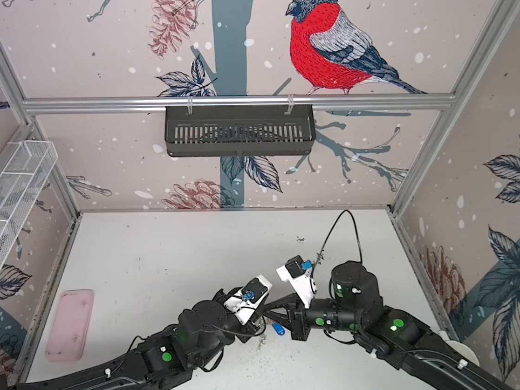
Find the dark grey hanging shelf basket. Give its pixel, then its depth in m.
(190, 131), 0.973 m
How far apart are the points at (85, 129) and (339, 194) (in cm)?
89.9
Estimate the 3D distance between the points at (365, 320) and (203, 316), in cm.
26.8
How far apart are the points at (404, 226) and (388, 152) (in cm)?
30.8
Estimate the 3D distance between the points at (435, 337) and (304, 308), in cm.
20.4
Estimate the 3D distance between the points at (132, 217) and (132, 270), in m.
0.24
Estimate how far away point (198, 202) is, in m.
1.28
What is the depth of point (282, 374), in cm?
86.1
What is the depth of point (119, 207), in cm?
130.5
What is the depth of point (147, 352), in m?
0.54
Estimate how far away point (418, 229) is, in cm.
114.5
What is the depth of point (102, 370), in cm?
49.2
